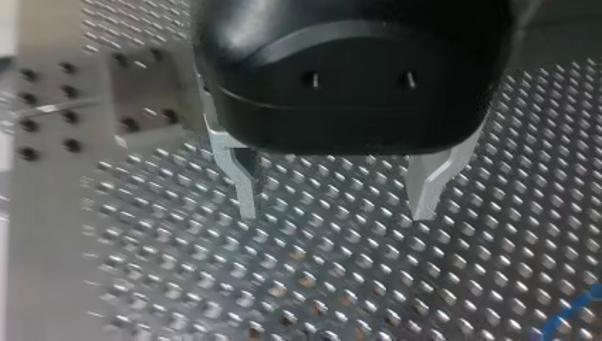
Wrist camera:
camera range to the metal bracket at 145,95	35.1 cm.
